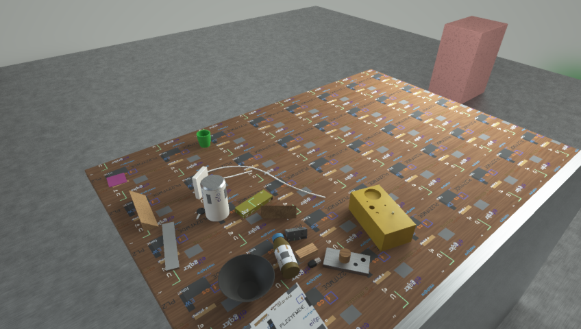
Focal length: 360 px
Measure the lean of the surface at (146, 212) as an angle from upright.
46°
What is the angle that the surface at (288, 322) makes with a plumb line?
60°
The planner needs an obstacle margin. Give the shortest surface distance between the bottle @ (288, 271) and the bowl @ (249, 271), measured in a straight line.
3.1 centimeters
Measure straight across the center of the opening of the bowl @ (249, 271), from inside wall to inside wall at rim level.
12.3 centimeters
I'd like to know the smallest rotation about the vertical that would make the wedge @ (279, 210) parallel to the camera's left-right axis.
1°
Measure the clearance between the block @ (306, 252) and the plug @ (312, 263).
1.4 centimeters
